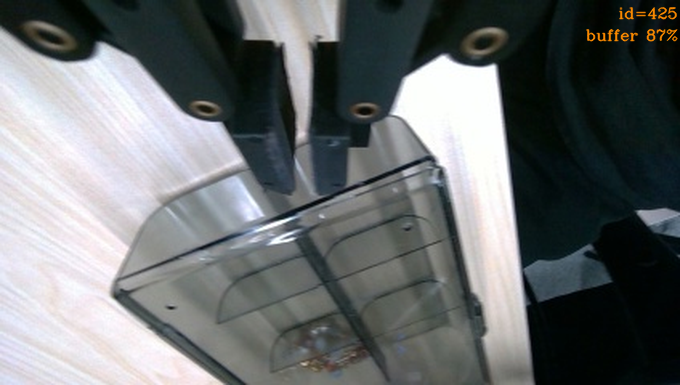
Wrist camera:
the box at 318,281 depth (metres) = 0.21
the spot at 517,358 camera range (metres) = 0.31
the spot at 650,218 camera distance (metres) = 0.99
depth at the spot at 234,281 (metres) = 0.20
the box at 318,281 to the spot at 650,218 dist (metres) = 1.20
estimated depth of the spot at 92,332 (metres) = 0.21
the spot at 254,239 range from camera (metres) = 0.12
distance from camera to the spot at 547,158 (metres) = 0.26
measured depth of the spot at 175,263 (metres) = 0.12
